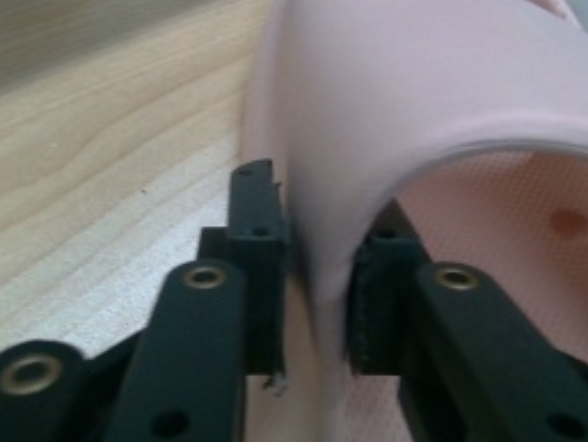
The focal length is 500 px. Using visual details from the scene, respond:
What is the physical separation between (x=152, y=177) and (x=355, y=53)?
7.0cm

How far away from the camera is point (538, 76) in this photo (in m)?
0.085

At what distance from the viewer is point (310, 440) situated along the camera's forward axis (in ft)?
0.300

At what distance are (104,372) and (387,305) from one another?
4.4 centimetres

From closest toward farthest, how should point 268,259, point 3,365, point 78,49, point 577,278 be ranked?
point 3,365
point 268,259
point 577,278
point 78,49

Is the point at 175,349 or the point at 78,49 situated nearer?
the point at 175,349

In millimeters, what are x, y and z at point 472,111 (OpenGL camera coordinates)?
(28, 17, -79)

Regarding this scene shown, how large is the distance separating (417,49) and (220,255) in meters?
0.054

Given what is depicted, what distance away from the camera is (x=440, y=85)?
0.282 feet

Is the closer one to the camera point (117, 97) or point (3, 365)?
point (3, 365)

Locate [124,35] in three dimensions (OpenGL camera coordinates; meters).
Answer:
(-0.056, 0.061, -0.160)

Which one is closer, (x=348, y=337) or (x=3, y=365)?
(x=3, y=365)

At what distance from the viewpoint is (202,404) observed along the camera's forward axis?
5.3 centimetres

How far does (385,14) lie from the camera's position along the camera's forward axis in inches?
4.18

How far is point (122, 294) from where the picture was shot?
125 mm

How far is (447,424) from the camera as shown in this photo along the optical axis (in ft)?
0.222

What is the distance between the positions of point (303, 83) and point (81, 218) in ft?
0.227

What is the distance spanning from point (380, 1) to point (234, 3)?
0.264 ft

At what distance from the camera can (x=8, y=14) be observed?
154mm

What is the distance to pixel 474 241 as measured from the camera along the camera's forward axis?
0.147 m

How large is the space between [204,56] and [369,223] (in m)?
0.105

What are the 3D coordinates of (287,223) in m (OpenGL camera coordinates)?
(-0.001, 0.000, -0.089)

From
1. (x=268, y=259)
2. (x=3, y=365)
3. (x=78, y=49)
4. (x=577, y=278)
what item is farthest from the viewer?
(x=78, y=49)
